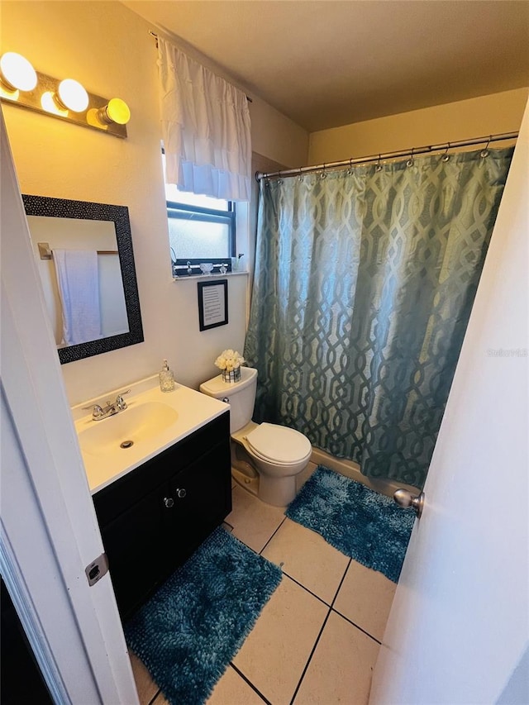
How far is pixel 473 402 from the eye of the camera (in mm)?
500

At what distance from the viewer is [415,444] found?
1.74 m

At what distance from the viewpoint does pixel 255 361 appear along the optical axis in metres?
2.18

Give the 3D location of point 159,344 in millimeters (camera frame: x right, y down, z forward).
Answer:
(-572, -45, 1560)

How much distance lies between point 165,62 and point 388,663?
91.8 inches

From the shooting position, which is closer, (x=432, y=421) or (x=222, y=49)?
(x=222, y=49)

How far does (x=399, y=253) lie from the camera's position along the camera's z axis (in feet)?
4.99

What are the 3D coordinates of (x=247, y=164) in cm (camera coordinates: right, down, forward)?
(-10, -110, 167)

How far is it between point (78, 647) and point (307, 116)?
2.70 m

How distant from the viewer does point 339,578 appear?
1421 millimetres

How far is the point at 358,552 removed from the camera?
5.03 feet

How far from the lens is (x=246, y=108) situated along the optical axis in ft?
5.24

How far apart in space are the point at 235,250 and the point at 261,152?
0.63 m

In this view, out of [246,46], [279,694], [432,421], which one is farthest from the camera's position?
[432,421]

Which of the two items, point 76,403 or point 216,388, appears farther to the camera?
point 216,388

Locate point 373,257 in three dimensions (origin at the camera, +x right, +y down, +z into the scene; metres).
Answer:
(0.62, -0.54, 1.63)

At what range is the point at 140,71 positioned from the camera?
1220mm

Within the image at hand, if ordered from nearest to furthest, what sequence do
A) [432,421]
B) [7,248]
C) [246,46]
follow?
[7,248] → [246,46] → [432,421]

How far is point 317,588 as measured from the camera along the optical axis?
138 centimetres

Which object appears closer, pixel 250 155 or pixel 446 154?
pixel 446 154

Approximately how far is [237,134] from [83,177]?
878 mm

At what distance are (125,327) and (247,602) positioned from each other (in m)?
1.40

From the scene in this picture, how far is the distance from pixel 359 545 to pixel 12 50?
2.52 m
